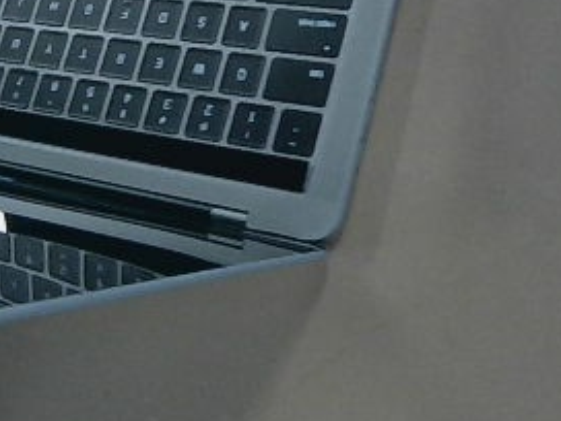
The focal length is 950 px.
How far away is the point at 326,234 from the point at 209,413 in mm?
74

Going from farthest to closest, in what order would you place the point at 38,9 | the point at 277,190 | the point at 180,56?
the point at 38,9 > the point at 180,56 > the point at 277,190

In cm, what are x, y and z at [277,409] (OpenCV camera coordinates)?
(-0.1, 6.5, 32.4)

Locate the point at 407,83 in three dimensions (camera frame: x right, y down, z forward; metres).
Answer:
(0.044, -0.044, 0.328)

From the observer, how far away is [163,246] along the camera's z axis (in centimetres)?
34.9

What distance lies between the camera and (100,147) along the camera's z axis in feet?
1.22

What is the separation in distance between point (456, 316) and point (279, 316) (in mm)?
62

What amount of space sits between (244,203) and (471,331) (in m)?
0.09

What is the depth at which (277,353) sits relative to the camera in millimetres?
328

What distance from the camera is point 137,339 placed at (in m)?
0.35

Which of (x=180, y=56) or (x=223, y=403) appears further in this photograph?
(x=180, y=56)

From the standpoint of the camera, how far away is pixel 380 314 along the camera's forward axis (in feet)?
1.03

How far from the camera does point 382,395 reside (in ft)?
1.01

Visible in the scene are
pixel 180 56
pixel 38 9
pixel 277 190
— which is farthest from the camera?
pixel 38 9

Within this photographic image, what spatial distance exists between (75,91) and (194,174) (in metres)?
0.07

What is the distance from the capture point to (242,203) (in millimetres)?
338

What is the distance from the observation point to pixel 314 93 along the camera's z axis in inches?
13.15

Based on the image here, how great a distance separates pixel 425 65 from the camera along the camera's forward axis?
1.070ft

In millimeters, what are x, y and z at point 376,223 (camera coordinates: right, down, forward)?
(32, 4, 322)

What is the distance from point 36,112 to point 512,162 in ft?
0.64

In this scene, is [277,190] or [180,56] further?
[180,56]
